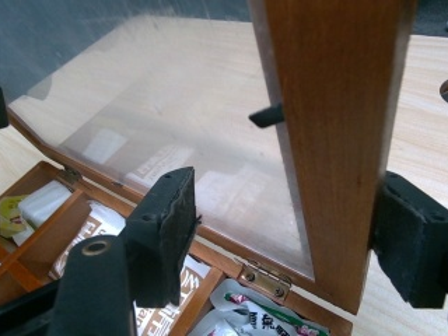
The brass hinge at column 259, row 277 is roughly 1.2 centimeters across.
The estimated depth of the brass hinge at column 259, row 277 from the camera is 14.7 centimeters.
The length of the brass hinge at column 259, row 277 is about 2.4 centimeters.
